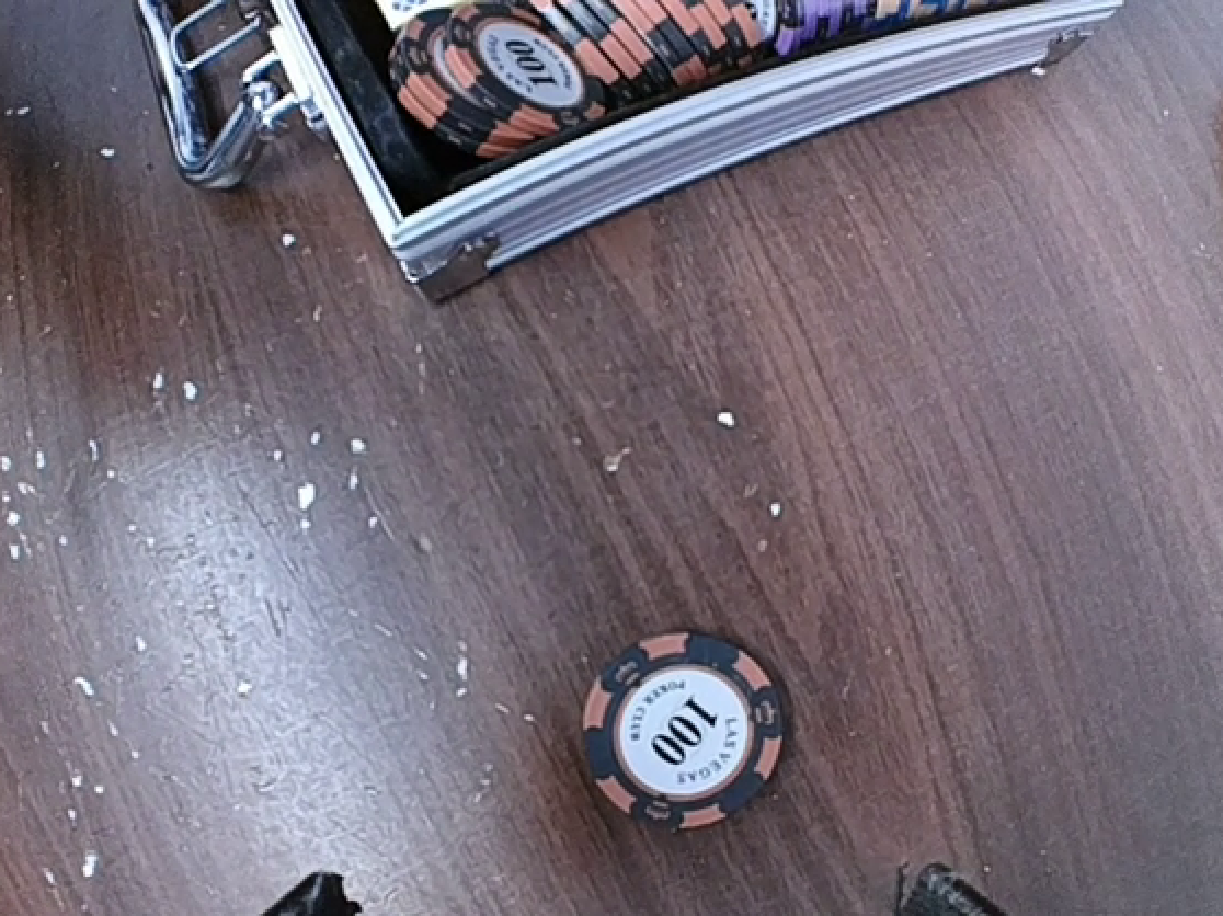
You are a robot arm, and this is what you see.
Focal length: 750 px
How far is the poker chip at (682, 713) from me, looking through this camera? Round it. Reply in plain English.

Somewhere near 6 inches.

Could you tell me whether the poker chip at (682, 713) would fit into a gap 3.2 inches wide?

Yes

